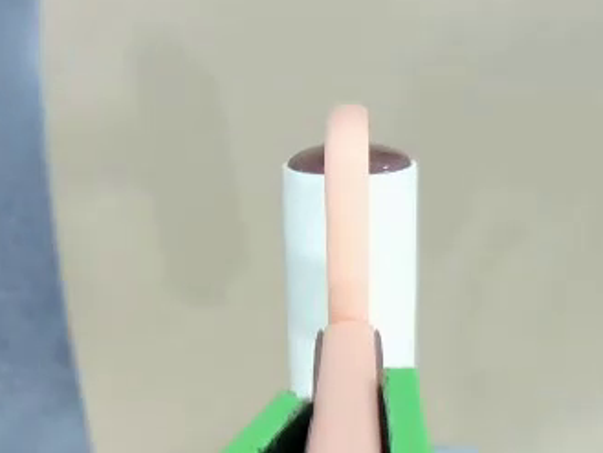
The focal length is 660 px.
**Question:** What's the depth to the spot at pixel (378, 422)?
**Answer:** 13.5 cm

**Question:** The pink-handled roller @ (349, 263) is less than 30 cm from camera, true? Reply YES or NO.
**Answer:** YES

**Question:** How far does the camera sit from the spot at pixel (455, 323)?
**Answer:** 44.3 cm

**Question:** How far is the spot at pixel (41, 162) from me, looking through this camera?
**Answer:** 112.2 cm

